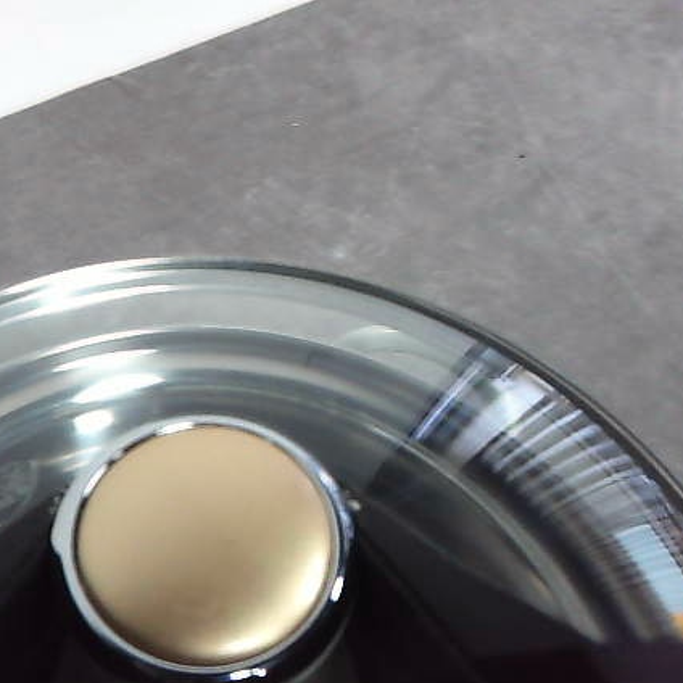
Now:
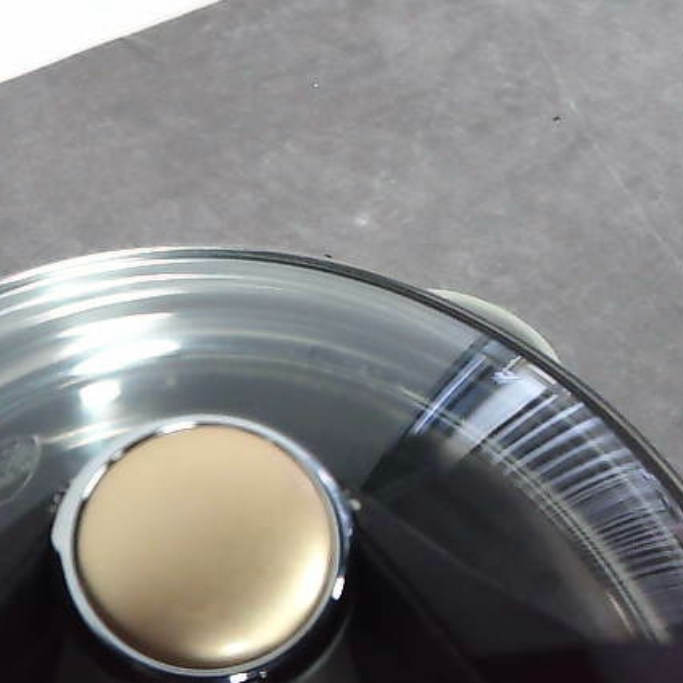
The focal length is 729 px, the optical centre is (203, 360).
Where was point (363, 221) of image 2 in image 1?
[339, 254]
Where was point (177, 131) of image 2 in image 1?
[164, 167]
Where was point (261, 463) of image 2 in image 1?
moved
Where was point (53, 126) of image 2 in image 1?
[46, 162]
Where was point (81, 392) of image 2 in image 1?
[75, 416]
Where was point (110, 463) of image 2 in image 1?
moved
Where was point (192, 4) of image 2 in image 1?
[178, 45]
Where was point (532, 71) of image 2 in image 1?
[499, 111]
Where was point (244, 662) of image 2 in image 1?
moved
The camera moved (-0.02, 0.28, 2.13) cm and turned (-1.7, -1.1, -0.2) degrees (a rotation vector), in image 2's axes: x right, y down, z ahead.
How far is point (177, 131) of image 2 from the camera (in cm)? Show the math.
Same point in image 1: (164, 167)
Lens distortion: small
Without the rotation = (164, 167) rotated by (1.7, 1.1, 0.2) degrees = (178, 144)
Disparity in y = 144 - 131 = 13 px
Pixels from centre = 144 - 360 = -216 px
Depth = (focal length × move down - pixels from centre × move ahead) / disparity = (729 × 0.28 - (-216) × 2.13) / 13 = (204.12 - (-460.08)) / 13 = 664.2 / 13 = 51.1 cm
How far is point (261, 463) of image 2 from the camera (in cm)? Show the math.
Same point in image 1: it moved, so can't triangulate
Depth ≈ 10.6 cm
